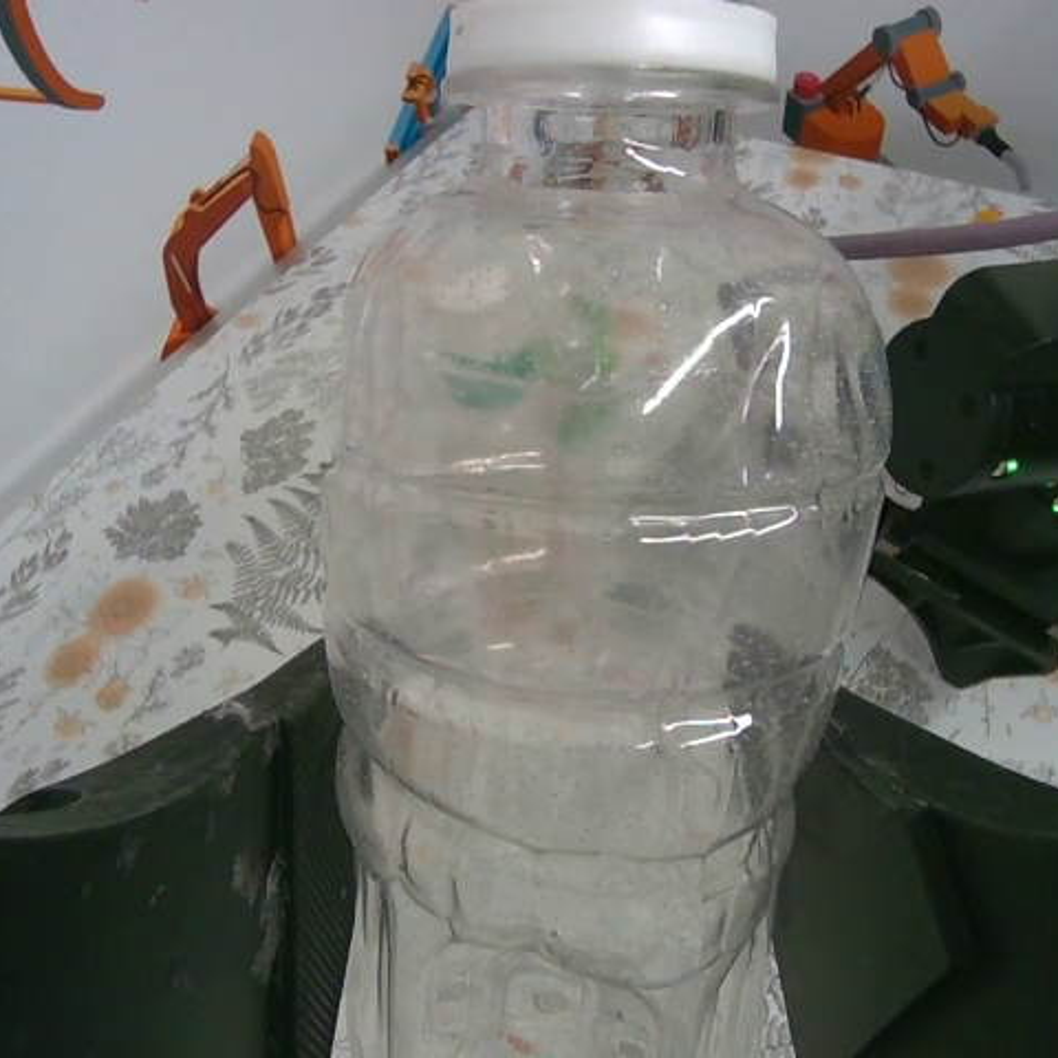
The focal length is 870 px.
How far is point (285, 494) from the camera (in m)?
0.56
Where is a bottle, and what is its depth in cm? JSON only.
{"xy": [605, 483], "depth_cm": 8.5}
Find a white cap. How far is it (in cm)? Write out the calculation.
Position in the image: (726, 38)
Opposite edges: (453, 39), (775, 49)
Apparent size = sqrt((775 - 453)^2 + (49 - 39)^2) = 322 px
Actual size ≈ 3.1 cm
Depth = focal length * actual size / apparent size = 870 * 3.1 / 322 = 8.4 cm
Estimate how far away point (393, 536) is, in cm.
9.2
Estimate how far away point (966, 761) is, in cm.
8.5
